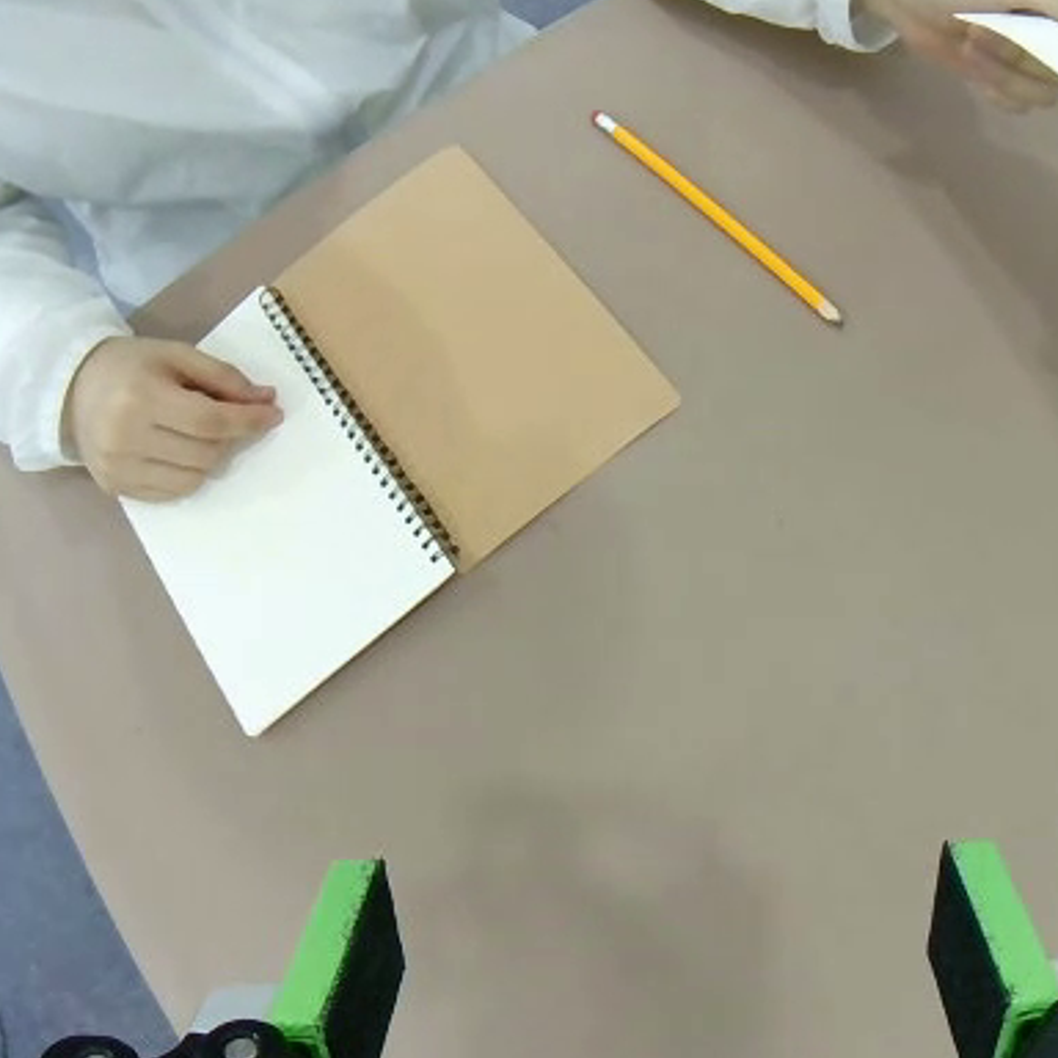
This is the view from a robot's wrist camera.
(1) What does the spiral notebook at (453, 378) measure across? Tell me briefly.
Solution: Probably around 0.278 meters.
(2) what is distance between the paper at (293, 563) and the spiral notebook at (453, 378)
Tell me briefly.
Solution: ~0.127 meters
